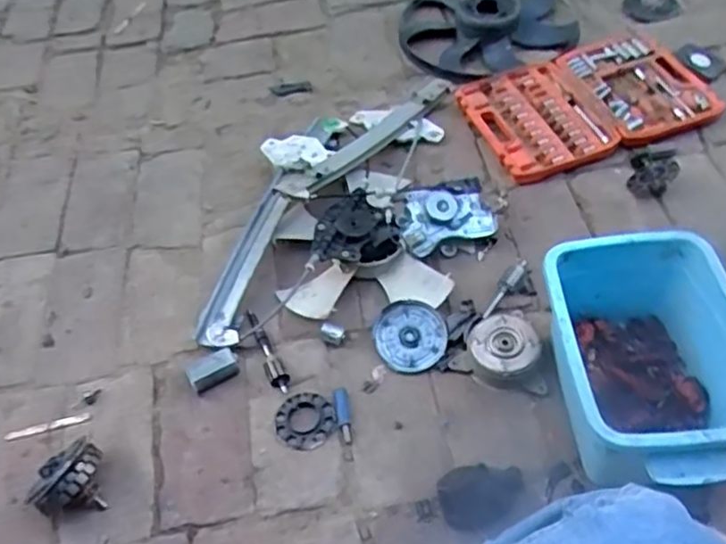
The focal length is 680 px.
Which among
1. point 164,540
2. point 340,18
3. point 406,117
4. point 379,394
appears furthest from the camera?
point 340,18

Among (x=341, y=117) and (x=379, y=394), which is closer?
(x=379, y=394)

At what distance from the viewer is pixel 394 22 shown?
131.8 cm

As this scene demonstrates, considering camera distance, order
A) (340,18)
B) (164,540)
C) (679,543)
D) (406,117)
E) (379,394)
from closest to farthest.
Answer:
(679,543) → (164,540) → (379,394) → (406,117) → (340,18)

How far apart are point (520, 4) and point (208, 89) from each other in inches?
23.90

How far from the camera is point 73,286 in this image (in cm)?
104.5

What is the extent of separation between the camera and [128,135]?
1288 millimetres

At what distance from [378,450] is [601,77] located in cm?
73.8

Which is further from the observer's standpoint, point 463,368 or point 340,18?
point 340,18

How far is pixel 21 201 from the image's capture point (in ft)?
3.875

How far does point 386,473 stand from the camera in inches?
32.57

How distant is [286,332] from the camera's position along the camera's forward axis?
0.964 metres

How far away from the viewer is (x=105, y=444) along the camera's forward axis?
90.6cm

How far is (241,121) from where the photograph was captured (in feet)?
4.114

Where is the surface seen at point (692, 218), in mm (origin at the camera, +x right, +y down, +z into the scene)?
(485, -80, 1005)

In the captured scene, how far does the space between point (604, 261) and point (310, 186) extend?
440 mm

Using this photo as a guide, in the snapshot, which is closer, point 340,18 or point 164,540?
point 164,540

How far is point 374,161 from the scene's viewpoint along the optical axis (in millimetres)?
1097

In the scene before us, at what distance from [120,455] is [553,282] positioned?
59.7 centimetres

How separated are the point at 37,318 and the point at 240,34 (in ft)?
2.256

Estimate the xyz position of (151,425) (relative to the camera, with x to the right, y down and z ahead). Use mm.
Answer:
(-281, 204, 909)

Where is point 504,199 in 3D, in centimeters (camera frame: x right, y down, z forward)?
(22.0, -11.3, 106.1)

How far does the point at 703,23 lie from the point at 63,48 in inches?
51.74
